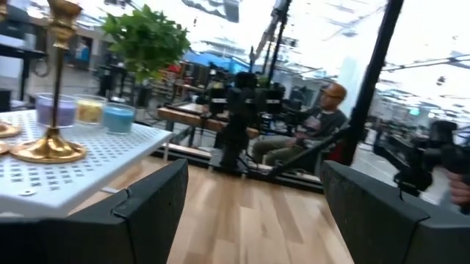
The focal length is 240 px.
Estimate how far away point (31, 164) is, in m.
0.241
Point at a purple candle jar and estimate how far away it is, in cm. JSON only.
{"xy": [45, 98], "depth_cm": 36.4}
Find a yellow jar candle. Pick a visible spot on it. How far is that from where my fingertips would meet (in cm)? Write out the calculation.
Where the fingertips would meet: pixel (258, 175), depth ≈ 11.0 cm
Yellow jar candle: pixel (90, 103), depth ≈ 41.3 cm
Ahead = object depth − fingertip depth = 41.3 − 11.0 = 30.3 cm
Right of the fingertips ≈ -26.5 cm
Down from the fingertips ≈ -7.3 cm
Total distance = √(ahead² + right² + down²) = √(30.3² + (-26.5)² + (-7.3)²) = 40.9 cm
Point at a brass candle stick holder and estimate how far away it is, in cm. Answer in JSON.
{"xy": [51, 149], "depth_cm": 25.6}
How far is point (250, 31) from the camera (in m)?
3.935
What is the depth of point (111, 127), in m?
0.410
